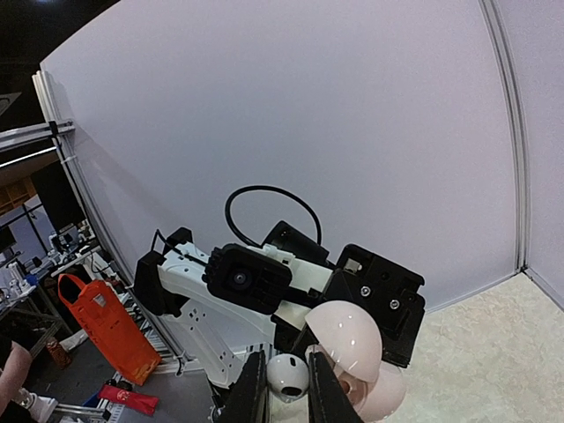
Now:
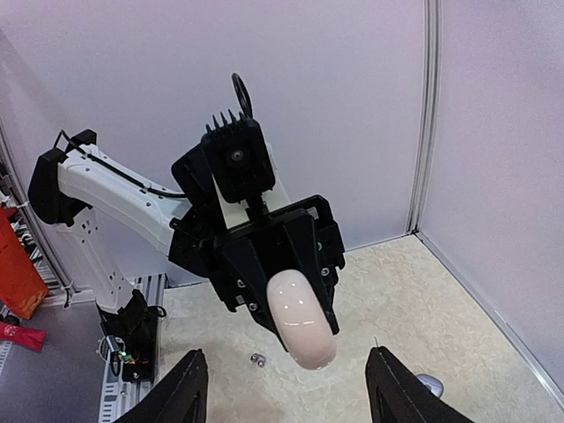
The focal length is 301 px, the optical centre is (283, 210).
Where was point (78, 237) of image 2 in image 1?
[187, 325]
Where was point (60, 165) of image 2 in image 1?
[159, 267]
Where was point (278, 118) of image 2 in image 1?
[371, 181]
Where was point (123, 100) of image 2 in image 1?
[215, 185]
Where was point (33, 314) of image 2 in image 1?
[145, 380]
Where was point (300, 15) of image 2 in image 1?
[369, 71]
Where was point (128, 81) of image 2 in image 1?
[216, 167]
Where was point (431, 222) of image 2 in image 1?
[539, 257]
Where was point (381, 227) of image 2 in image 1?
[489, 270]
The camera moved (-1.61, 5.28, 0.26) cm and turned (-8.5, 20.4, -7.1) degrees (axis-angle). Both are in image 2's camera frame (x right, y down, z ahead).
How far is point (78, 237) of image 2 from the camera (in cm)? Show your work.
In image 1: (187, 325)
Lens distortion: too large to triangulate
Depth by eye ≈ 37.1 cm
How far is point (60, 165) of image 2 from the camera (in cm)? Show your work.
In image 1: (159, 267)
Lens distortion: too large to triangulate
Depth by eye ≈ 29.4 cm
